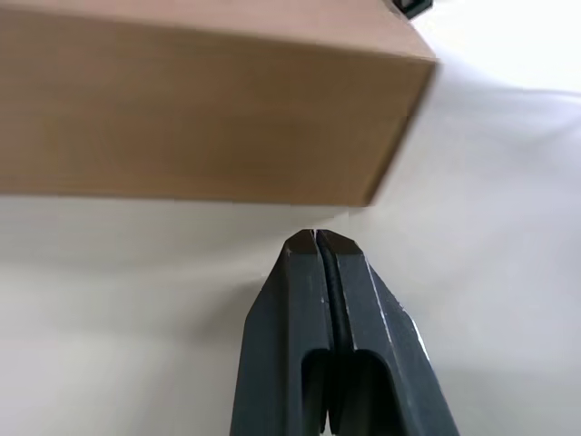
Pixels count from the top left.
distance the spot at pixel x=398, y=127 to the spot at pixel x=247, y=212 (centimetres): 5.3
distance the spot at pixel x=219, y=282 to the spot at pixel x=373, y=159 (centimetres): 6.0
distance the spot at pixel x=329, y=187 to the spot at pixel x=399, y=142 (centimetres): 2.6
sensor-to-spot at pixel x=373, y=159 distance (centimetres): 11.2
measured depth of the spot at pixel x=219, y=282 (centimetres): 9.9
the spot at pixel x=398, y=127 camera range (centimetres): 10.5
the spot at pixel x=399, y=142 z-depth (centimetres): 10.8
